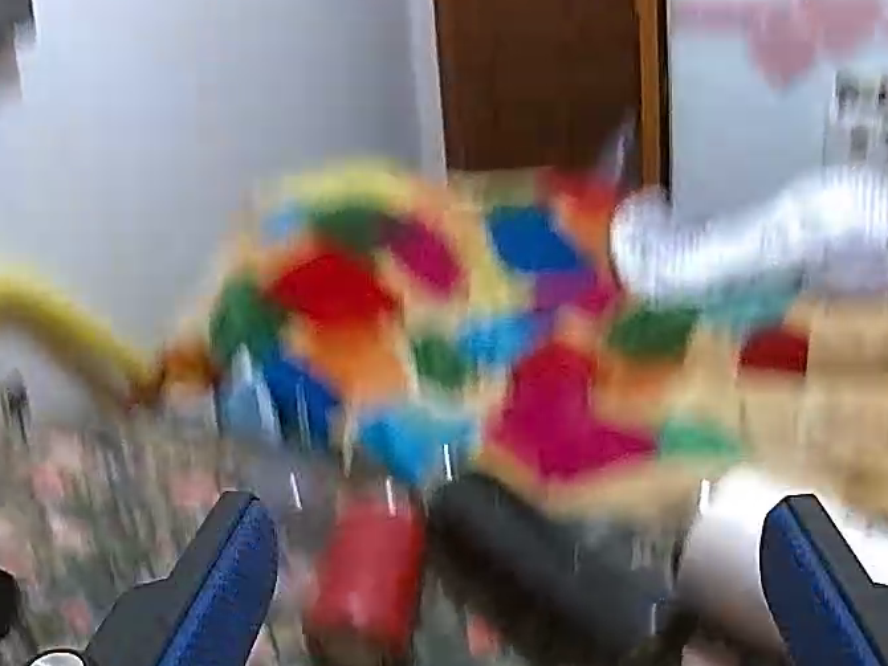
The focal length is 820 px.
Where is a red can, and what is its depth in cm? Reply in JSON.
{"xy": [370, 576], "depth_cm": 44.2}
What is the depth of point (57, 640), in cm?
49.2
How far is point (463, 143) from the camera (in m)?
3.121
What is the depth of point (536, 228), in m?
1.228
